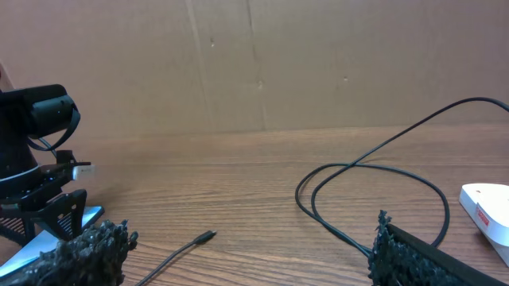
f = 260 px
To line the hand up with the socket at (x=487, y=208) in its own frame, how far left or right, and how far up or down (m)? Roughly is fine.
Go 0.24m right and 0.10m down.
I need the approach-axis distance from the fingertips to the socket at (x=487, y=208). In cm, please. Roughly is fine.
14cm from the fingertips.
